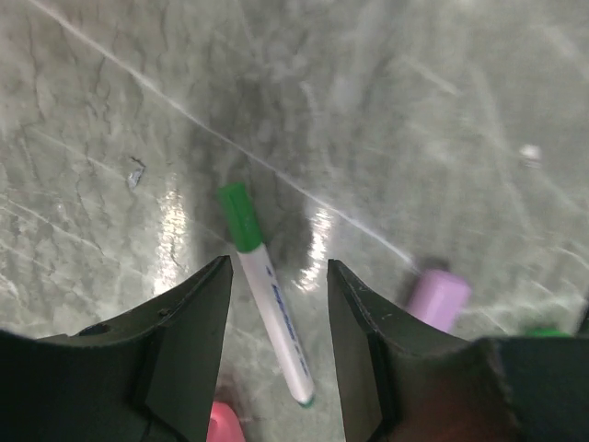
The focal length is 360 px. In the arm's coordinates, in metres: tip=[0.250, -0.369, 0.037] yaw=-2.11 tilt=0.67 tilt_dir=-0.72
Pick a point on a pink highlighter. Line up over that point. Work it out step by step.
Pink highlighter: pixel (224, 427)
Where the gripper would land: (274, 248)
Error right in the image ≈ -0.025 m
Error up in the image ≈ -0.078 m
Image right, in the arm's axes = (cos(yaw), sin(yaw)) = (cos(-2.11), sin(-2.11)) = (-0.513, -0.858)
Image up, in the arm's axes = (-sin(yaw), cos(yaw)) = (0.858, -0.513)
Move = error right × image right + error up × image up = -0.025 × (-0.513, -0.858) + (-0.078) × (0.858, -0.513) = (-0.054, 0.061) m
New position = tip + move = (0.250, -0.369) + (-0.054, 0.061) = (0.196, -0.308) m
Length of the move = √((-0.054)² + 0.061²) = 0.081 m
Lined up to begin with (within 0.02 m)? 0.081 ≥ 0.02, so no
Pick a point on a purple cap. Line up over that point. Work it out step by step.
Purple cap: pixel (443, 292)
Where the gripper would land: (274, 248)
Error right in the image ≈ 0.080 m
Error up in the image ≈ -0.020 m
Image right, in the arm's axes = (cos(yaw), sin(yaw)) = (cos(-2.11), sin(-2.11)) = (-0.513, -0.858)
Image up, in the arm's axes = (-sin(yaw), cos(yaw)) = (0.858, -0.513)
Move = error right × image right + error up × image up = 0.080 × (-0.513, -0.858) + (-0.020) × (0.858, -0.513) = (-0.058, -0.058) m
New position = tip + move = (0.250, -0.369) + (-0.058, -0.058) = (0.192, -0.427) m
Length of the move = √((-0.058)² + (-0.058)²) = 0.082 m
Lined up to begin with (within 0.02 m)? 0.082 ≥ 0.02, so no
